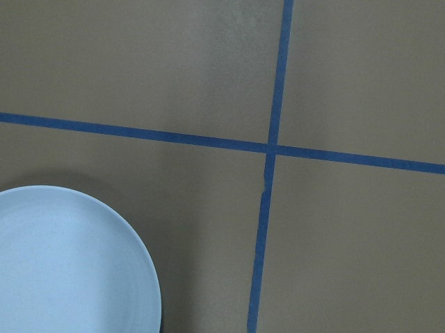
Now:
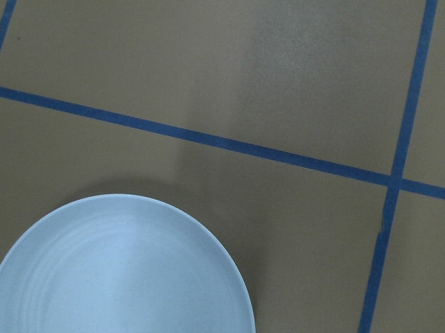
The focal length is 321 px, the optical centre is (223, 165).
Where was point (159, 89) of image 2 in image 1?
[60, 89]
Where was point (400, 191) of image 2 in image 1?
[277, 155]
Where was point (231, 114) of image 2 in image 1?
[127, 105]
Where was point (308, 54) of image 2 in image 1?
[189, 47]
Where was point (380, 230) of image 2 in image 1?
[263, 190]
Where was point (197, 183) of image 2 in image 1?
[104, 169]
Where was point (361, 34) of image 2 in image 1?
[232, 26]
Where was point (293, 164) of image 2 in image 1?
[186, 143]
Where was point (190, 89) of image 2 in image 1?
[89, 86]
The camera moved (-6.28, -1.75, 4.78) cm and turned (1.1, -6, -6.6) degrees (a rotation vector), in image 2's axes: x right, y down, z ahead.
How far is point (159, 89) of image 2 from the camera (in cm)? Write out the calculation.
Match in image 1: (60, 89)
Lens distortion: small
Without the rotation = (60, 89) rotated by (-1.1, 6, 6.6) degrees = (110, 83)
Parallax in x = 110 - 159 = -49 px
Pixels from centre = 110 - 223 = -113 px
Depth = (focal length * move right - pixels from centre * move ahead) / parallax = (321 * (-6.28) - (-113) * 4.78) / (-49) = (-2015.88 - (-540.14)) / (-49) = -1475.74 / (-49) = 30.1 cm
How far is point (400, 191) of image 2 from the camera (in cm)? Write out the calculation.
Match in image 1: (277, 155)
Lens distortion: small
Without the rotation = (277, 155) rotated by (-1.1, 6, 6.6) degrees = (313, 169)
Parallax in x = 313 - 400 = -87 px
Pixels from centre = 313 - 223 = 90 px
Depth = (focal length * move right - pixels from centre * move ahead) / parallax = (321 * (-6.28) - 90 * 4.78) / (-87) = (-2015.88 - 430.2) / (-87) = -2446.08 / (-87) = 28.1 cm
